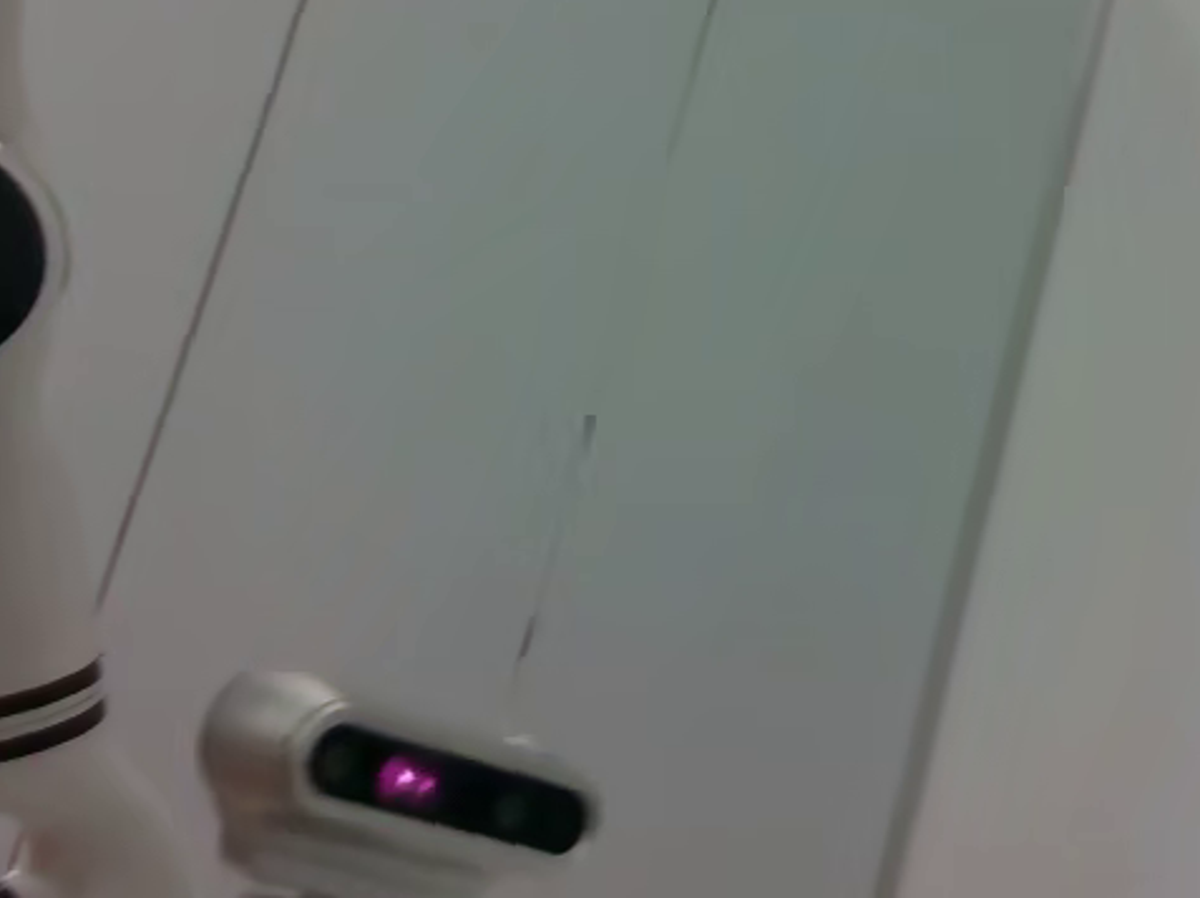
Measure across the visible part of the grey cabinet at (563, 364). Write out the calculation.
Actual size ≈ 71.0 cm
Opposite edges: (225, 256), (980, 497)
Size in the image = √((980 - 225)² + (497 - 256)²) = 793 px
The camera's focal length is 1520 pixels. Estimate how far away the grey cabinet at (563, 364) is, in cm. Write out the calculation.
Distance = focal length × actual size / size in the image = 1520 × 71.0 / 793 = 136.1 cm
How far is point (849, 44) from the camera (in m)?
1.420
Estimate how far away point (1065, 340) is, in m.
1.288
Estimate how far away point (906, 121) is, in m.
1.418
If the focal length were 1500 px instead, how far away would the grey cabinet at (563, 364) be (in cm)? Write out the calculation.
Distance = focal length × actual size / size in the image = 1500 × 71.0 / 793 = 134.3 cm
